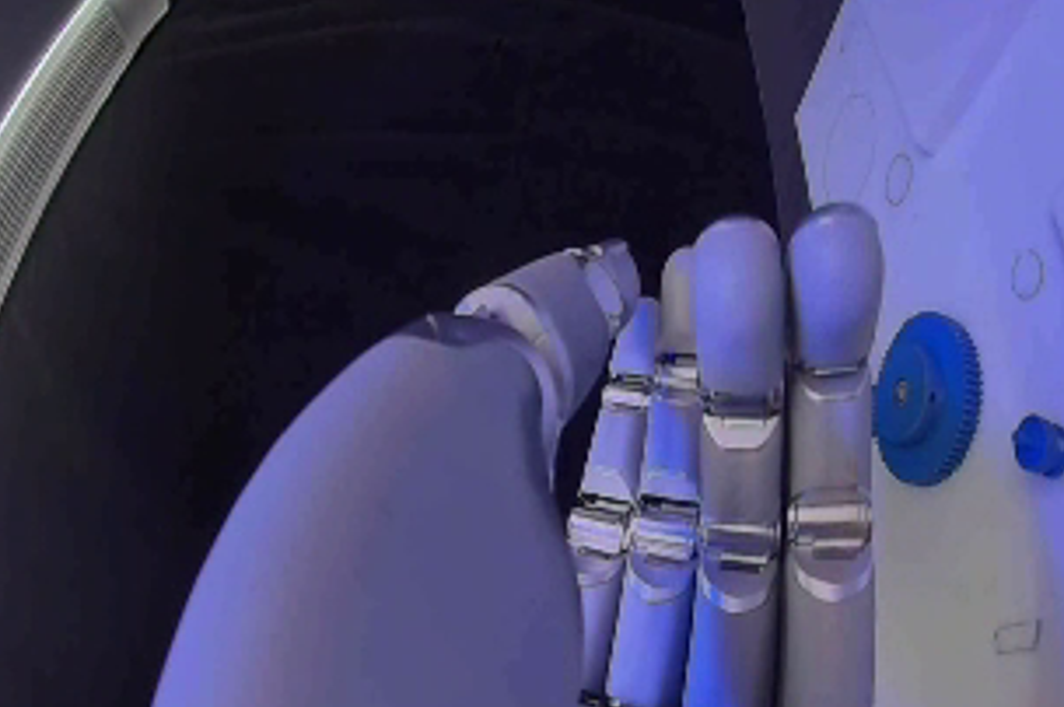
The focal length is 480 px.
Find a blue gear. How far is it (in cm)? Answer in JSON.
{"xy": [929, 372], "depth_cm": 14.8}
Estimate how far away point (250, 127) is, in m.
0.794
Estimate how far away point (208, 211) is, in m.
0.767
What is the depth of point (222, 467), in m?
0.680
